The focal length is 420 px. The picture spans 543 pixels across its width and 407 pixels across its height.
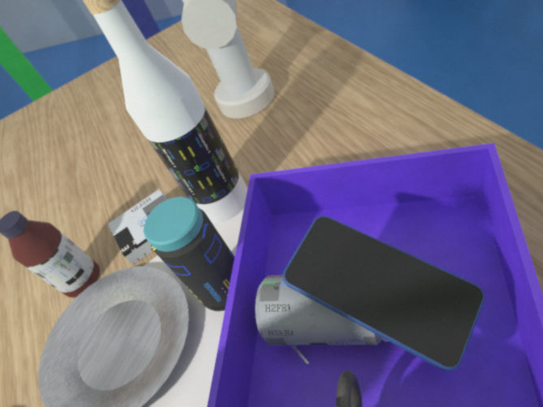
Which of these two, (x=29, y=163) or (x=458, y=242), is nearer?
(x=458, y=242)

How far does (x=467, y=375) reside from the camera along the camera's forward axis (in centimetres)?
36.2

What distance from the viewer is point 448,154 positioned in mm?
428

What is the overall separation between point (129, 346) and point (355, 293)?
0.28 metres

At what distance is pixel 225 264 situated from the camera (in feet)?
1.41

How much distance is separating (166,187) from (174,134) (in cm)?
21.0

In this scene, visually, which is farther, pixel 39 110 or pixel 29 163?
pixel 39 110

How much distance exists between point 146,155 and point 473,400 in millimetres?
580

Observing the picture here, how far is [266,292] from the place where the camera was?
1.285 ft

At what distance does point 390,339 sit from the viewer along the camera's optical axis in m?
0.33

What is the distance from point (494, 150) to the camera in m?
0.41

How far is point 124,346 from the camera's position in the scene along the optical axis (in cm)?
48.1

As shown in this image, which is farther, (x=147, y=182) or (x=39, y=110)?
(x=39, y=110)

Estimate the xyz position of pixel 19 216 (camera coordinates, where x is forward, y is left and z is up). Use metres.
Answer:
(0.477, 0.285, -0.014)

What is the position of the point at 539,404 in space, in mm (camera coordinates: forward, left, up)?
(332, -212, -159)

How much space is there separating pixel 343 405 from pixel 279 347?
14.6cm

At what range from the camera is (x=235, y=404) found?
0.38m
